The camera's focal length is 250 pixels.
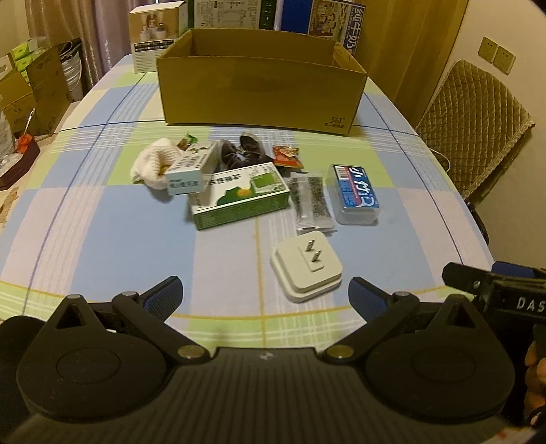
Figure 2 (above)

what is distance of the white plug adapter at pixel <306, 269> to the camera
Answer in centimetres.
24.1 cm

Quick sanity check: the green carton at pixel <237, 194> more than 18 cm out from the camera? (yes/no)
Yes

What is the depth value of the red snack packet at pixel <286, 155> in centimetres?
35.5 cm

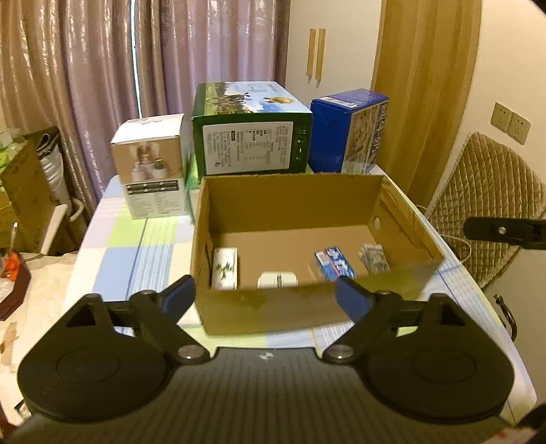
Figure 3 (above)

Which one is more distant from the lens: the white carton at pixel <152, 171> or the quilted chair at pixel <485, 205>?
The quilted chair

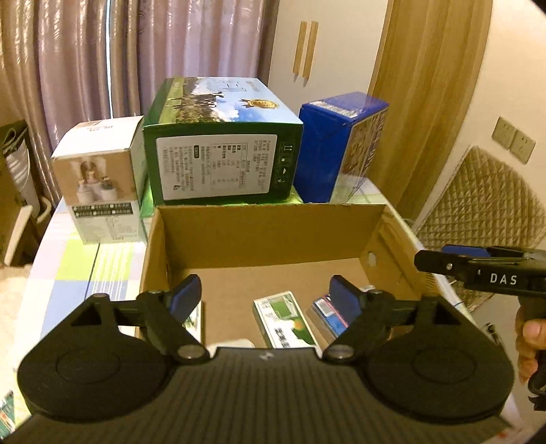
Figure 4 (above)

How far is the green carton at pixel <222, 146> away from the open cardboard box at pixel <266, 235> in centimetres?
13.8 cm

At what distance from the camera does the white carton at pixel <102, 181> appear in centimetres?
31.5 cm

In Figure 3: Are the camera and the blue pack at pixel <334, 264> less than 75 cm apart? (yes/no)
Yes

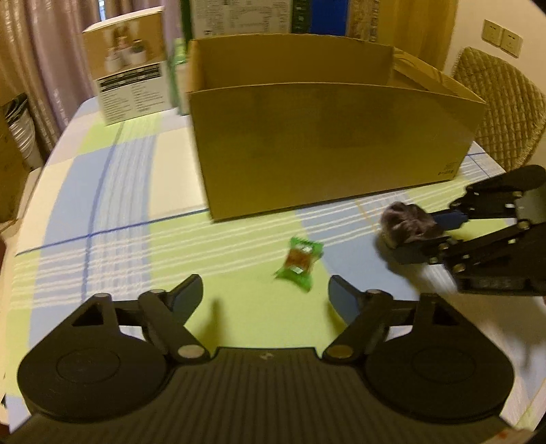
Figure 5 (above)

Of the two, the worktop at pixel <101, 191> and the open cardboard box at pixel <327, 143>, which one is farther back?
The worktop

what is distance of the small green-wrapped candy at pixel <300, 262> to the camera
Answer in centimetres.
20.2 cm

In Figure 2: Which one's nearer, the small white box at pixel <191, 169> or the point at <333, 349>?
The point at <333, 349>

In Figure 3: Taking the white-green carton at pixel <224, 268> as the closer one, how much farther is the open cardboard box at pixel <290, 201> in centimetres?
6.0 cm

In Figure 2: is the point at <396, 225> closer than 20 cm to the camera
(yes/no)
No

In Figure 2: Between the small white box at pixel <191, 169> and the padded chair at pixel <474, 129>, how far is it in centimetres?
93.9 cm

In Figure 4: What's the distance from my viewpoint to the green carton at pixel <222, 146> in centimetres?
30.4 cm

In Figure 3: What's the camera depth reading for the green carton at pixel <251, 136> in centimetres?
41.2 cm

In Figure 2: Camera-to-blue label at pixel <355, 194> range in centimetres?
30.7 cm

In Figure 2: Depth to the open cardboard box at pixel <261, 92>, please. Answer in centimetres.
37.2 cm

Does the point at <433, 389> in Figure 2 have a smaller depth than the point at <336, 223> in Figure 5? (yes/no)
Yes

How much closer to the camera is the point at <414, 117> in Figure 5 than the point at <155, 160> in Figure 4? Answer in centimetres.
9.9 cm

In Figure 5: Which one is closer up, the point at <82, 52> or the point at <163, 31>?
The point at <163, 31>

